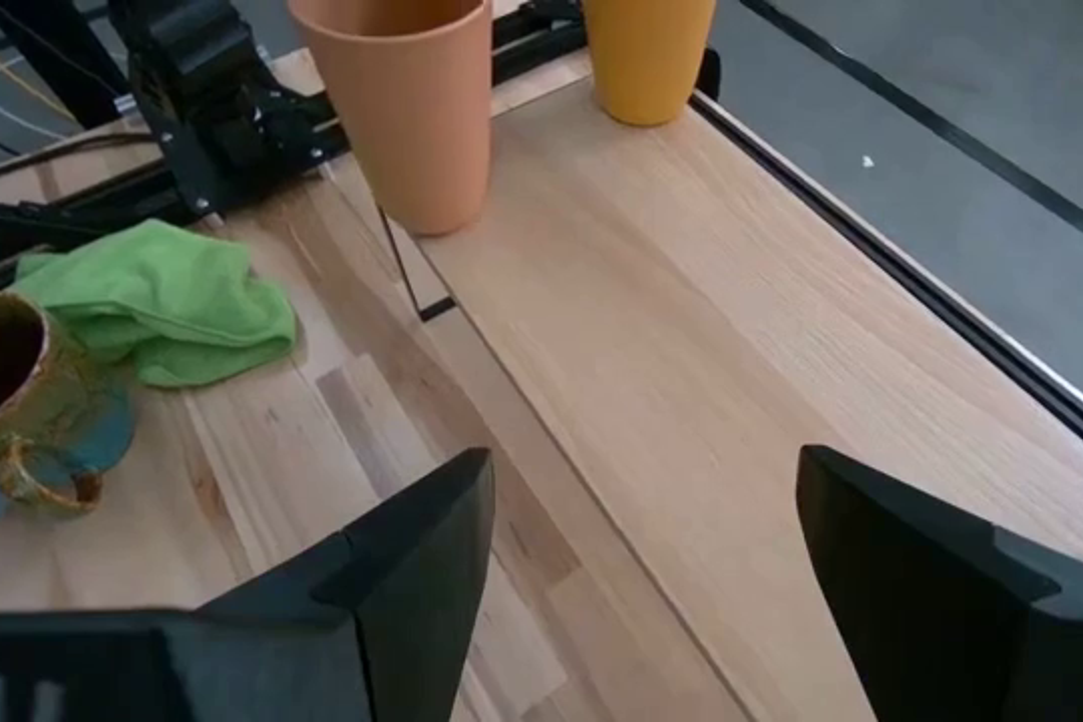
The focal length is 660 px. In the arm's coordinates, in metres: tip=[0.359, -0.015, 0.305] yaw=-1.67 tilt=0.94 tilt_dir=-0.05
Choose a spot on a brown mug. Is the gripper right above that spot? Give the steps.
Brown mug: pixel (33, 408)
Spot straight below the gripper: (646, 699)
Gap right in the image ≈ -0.352 m
Gap up in the image ≈ 0.138 m
Image right, in the arm's axes = (cos(yaw), sin(yaw)) = (cos(-1.67), sin(-1.67)) = (-0.099, -0.995)
Image up, in the arm's axes = (-sin(yaw), cos(yaw)) = (0.995, -0.099)
Move = gap right · image right + gap up · image up = -0.352 · (-0.099, -0.995) + 0.138 · (0.995, -0.099) = (0.172, 0.337) m
Goal = tip + move = (0.359, -0.015) + (0.172, 0.337) = (0.531, 0.322) m
Length of the move = √(0.172² + 0.337²) = 0.378 m
Lined up (within 0.02 m)? 0.378 ≥ 0.02, so no
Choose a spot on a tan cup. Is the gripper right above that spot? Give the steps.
Tan cup: pixel (400, 49)
Spot straight below the gripper: (646, 699)
Gap right in the image ≈ -0.094 m
Gap up in the image ≈ 0.206 m
Image right, in the arm's axes = (cos(yaw), sin(yaw)) = (cos(-1.67), sin(-1.67)) = (-0.099, -0.995)
Image up, in the arm's axes = (-sin(yaw), cos(yaw)) = (0.995, -0.099)
Move = gap right · image right + gap up · image up = -0.094 · (-0.099, -0.995) + 0.206 · (0.995, -0.099) = (0.214, 0.073) m
Goal = tip + move = (0.359, -0.015) + (0.214, 0.073) = (0.573, 0.058) m
Length of the move = √(0.214² + 0.073²) = 0.226 m
Lined up (within 0.02 m)? 0.226 ≥ 0.02, so no
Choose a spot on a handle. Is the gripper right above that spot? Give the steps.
Handle: pixel (21, 488)
Spot straight below the gripper: (646, 699)
Gap right in the image ≈ -0.350 m
Gap up in the image ≈ 0.095 m
Image right, in the arm's axes = (cos(yaw), sin(yaw)) = (cos(-1.67), sin(-1.67)) = (-0.099, -0.995)
Image up, in the arm's axes = (-sin(yaw), cos(yaw)) = (0.995, -0.099)
Move = gap right · image right + gap up · image up = -0.350 · (-0.099, -0.995) + 0.095 · (0.995, -0.099) = (0.129, 0.339) m
Goal = tip + move = (0.359, -0.015) + (0.129, 0.339) = (0.488, 0.324) m
Length of the move = √(0.129² + 0.339²) = 0.363 m
Lined up (within 0.02 m)? 0.363 ≥ 0.02, so no
